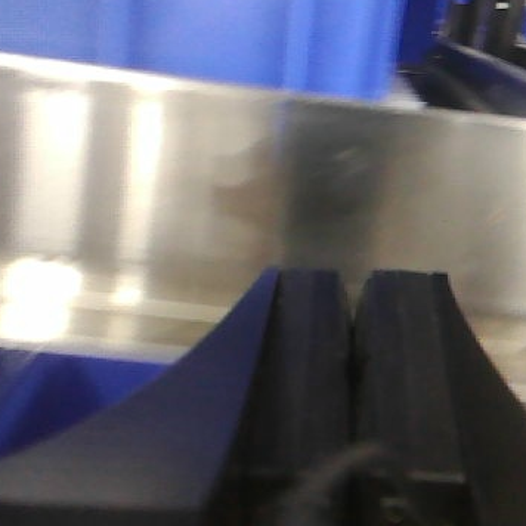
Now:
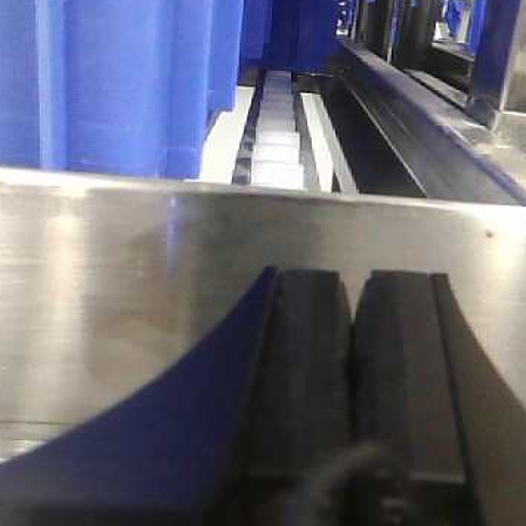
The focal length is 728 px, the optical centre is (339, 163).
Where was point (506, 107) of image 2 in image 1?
out of view
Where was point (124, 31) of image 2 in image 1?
[356, 0]
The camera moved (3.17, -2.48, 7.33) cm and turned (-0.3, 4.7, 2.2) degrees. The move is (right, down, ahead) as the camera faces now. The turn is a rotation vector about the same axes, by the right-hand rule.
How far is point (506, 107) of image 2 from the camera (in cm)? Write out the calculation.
Same point in image 1: out of view, so can't triangulate
Estimated depth ≈ 29.5 cm
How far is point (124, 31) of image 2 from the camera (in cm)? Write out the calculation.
Same point in image 1: (356, 0)
Lens distortion: small
Corrected for the turn = (356, 0) rotated by (0.3, -4.7, -2.2) degrees = (290, -4)
Shift in x = 290 - 124 = 166 px
Pixels from centre = 290 - 339 = -49 px
Depth = (focal length · move right - pixels from centre · move ahead) / shift = (728 · 3.17 - (-49) · 7.33) / 166 = (2307.76 - (-359.17)) / 166 = 2666.93 / 166 = 16.1 cm
